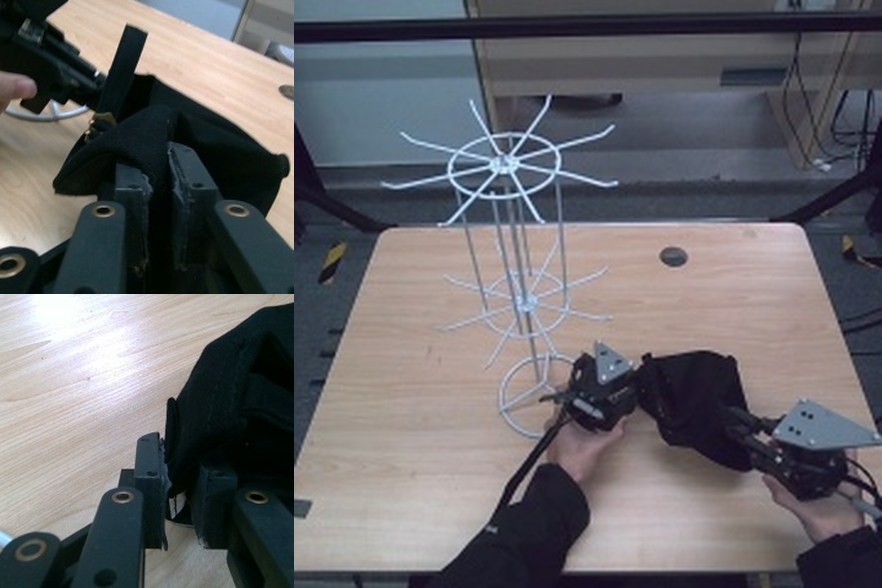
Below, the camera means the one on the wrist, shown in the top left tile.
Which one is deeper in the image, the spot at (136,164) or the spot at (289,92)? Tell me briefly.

It would be the spot at (289,92).

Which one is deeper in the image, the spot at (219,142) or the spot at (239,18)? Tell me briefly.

It would be the spot at (239,18).

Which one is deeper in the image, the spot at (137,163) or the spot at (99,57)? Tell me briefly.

It would be the spot at (99,57).

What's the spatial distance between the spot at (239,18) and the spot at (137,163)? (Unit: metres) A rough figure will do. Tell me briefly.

approx 1.46 m

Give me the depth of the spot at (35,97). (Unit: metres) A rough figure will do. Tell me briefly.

It's about 0.20 m away.

